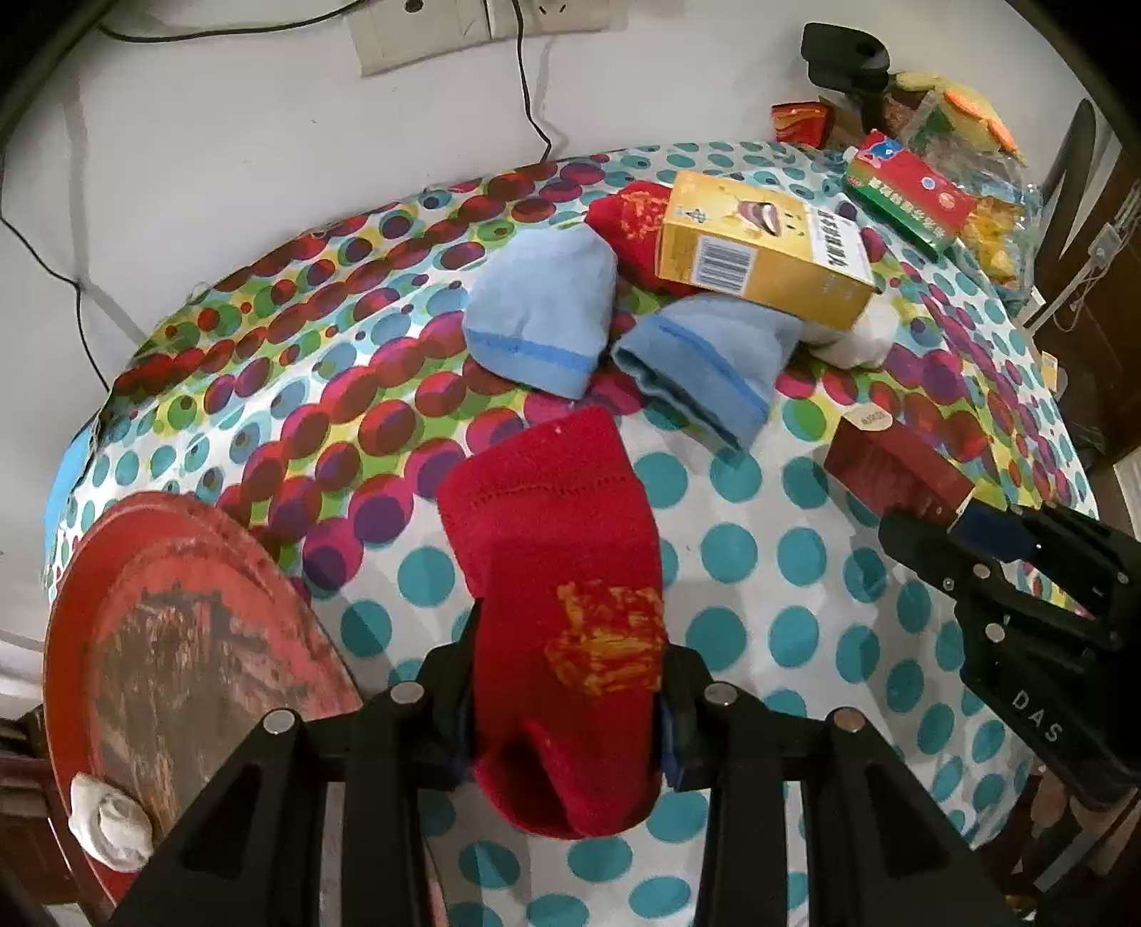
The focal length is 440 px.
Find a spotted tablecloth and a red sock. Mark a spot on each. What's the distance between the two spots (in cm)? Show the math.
Spotted tablecloth: pixel (749, 550), depth ≈ 15.9 cm
Red sock: pixel (564, 571), depth ≈ 8.9 cm
Difference across the image ≈ 7.3 cm
Depth difference = 15.9 - 8.9 = 7.0 cm
Total distance = sqrt(difference across the image^2 + depth difference^2) = sqrt(7.3^2 + 7.0^2) = 10.1 cm
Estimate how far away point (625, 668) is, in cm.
7.9
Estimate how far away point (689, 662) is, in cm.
8.7
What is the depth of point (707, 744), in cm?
6.6
